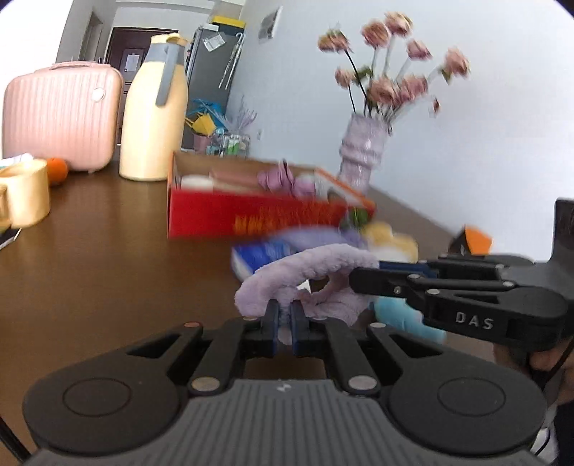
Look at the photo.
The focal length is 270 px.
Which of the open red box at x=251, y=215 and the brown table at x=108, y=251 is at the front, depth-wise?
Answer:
The brown table.
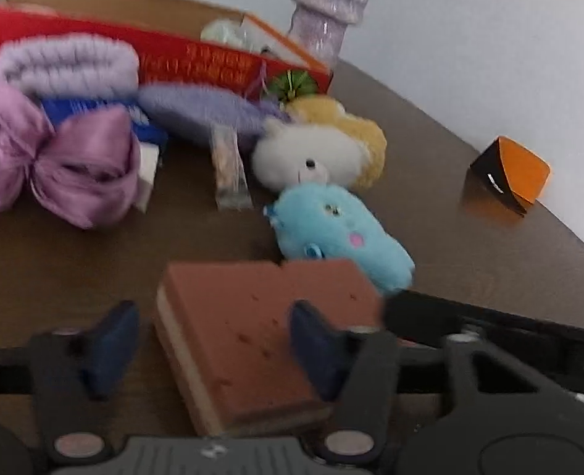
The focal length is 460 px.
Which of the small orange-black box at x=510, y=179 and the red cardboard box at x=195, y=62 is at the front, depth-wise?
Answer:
The red cardboard box.
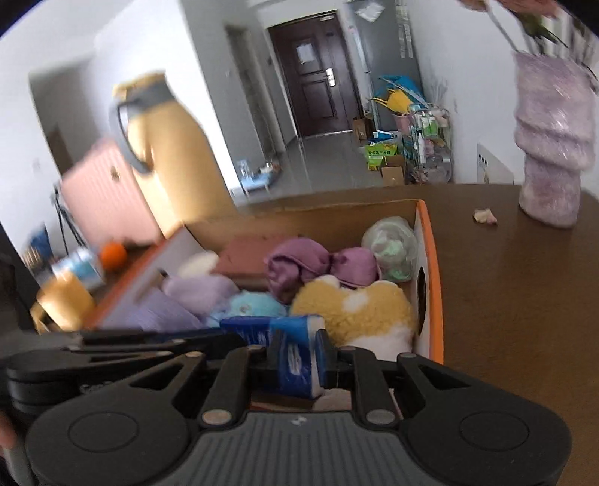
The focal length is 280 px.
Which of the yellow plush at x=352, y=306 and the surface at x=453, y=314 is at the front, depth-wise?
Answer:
The yellow plush at x=352, y=306.
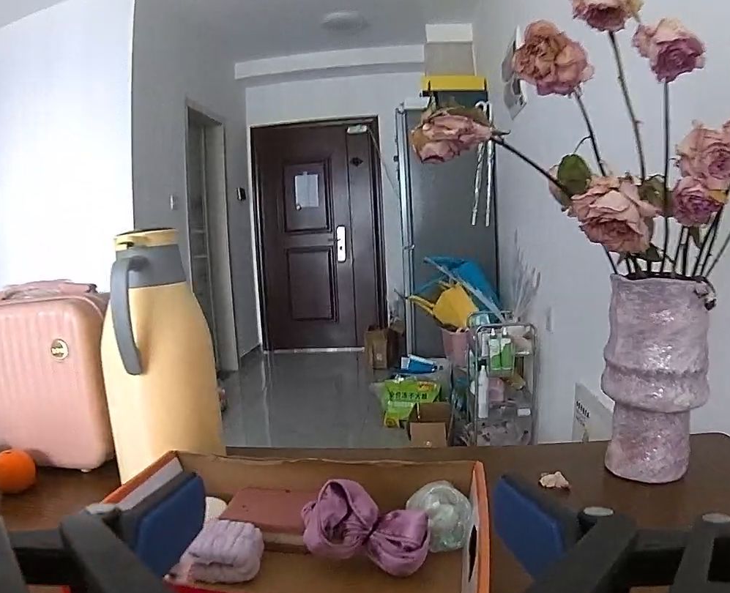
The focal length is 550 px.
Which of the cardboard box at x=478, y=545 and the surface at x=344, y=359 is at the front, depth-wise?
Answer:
The cardboard box at x=478, y=545.
